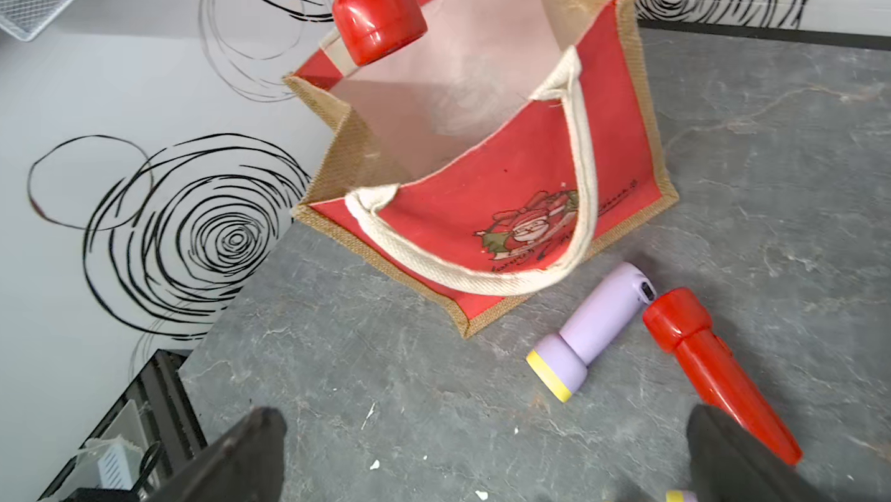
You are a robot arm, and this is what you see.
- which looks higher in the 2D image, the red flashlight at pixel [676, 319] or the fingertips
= the red flashlight at pixel [676, 319]
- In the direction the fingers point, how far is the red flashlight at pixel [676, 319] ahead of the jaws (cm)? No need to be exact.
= 18
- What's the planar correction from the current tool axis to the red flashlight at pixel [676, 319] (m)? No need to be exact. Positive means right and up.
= [0.14, -0.14]
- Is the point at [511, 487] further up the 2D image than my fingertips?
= no
